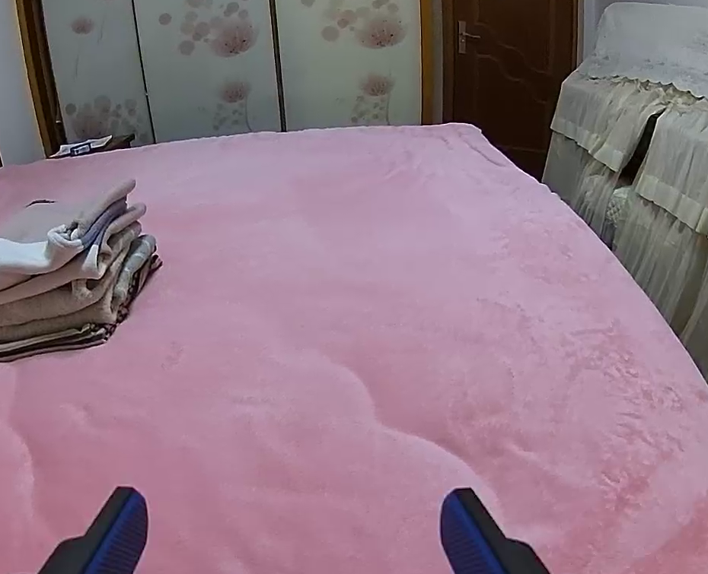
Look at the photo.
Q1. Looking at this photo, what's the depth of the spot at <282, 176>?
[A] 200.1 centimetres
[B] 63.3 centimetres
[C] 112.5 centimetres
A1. [C]

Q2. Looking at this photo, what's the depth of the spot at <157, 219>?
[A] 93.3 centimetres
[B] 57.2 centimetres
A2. [A]

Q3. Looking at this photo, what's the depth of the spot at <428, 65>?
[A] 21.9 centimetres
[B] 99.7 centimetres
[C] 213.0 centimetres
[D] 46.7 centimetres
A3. [C]

